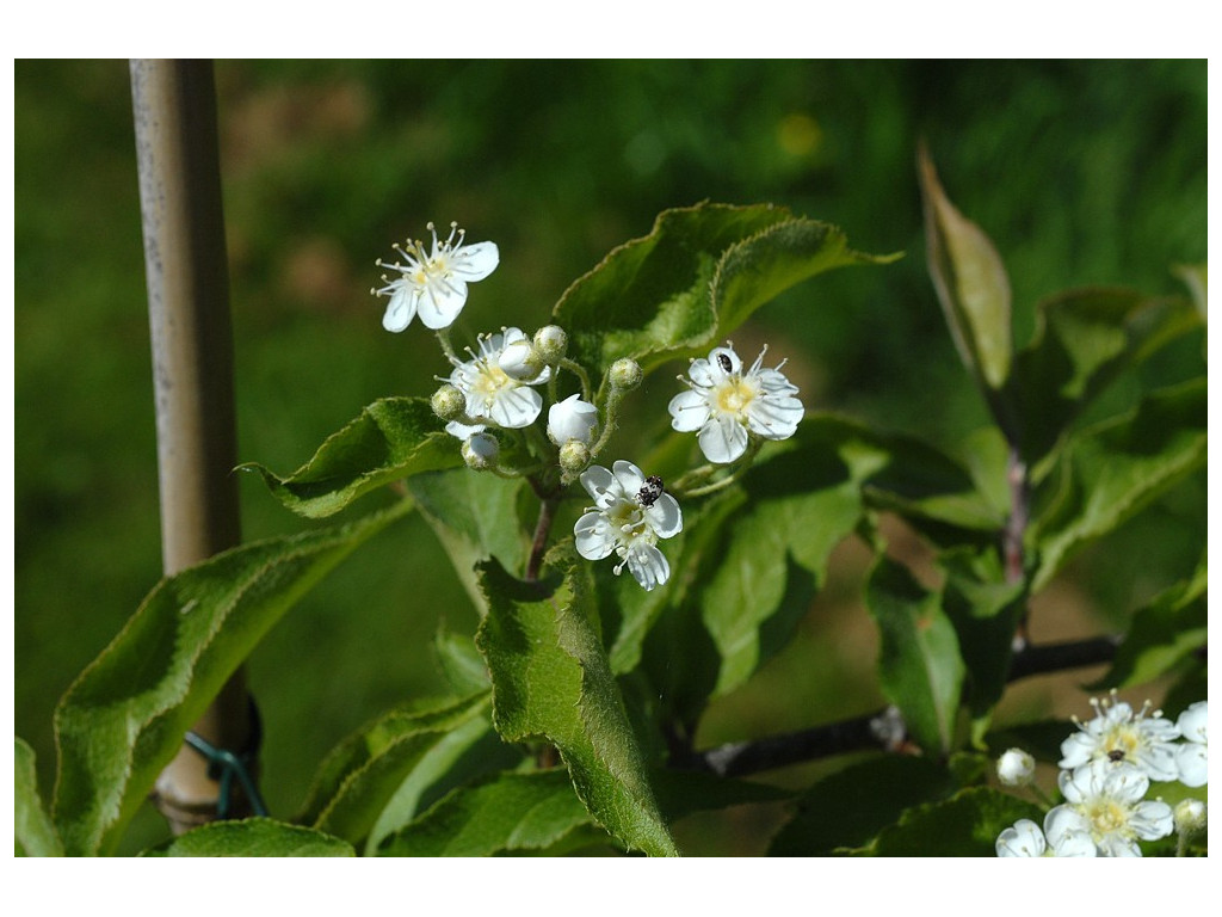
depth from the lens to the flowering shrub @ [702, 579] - 37.5cm
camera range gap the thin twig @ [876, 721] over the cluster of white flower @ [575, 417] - 9.1cm
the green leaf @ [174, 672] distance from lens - 34.7cm
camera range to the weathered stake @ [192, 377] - 34.6cm
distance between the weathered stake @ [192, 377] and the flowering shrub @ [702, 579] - 10.0cm
